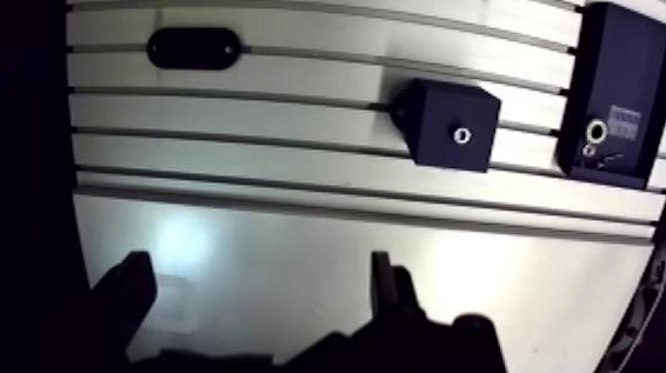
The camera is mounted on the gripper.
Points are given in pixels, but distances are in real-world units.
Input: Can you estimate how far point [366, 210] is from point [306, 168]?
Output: 3.4 inches.
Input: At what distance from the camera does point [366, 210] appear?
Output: 20.7 inches.
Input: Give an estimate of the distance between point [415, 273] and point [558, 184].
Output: 8.3 inches.
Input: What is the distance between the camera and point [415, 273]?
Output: 21.4 inches.
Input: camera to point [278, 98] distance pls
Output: 19.0 inches.
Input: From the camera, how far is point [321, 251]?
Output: 21.0 inches.
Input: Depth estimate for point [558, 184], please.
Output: 19.9 inches.
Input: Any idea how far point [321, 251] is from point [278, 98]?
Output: 7.3 inches.
